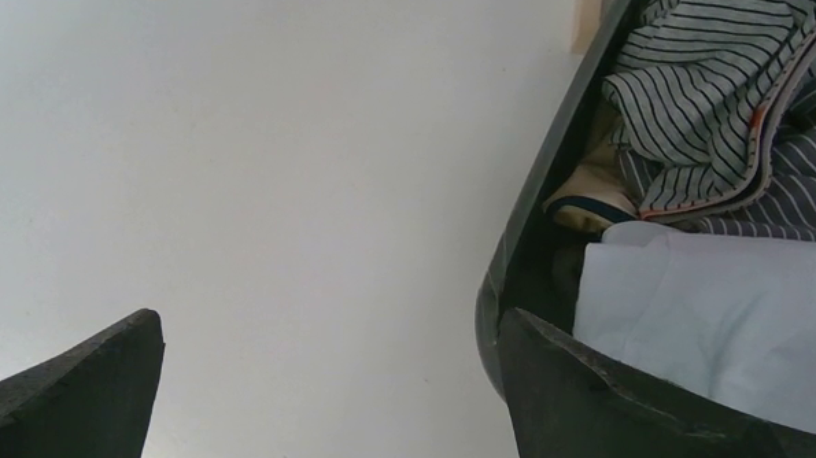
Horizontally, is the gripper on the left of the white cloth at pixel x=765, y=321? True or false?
True.
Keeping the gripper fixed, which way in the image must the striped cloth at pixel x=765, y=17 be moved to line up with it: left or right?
Left.
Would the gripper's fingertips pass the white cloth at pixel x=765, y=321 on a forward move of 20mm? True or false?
False.
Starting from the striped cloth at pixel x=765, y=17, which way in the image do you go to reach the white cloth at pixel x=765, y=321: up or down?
Down.
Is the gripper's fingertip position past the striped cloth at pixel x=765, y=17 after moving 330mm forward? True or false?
True.
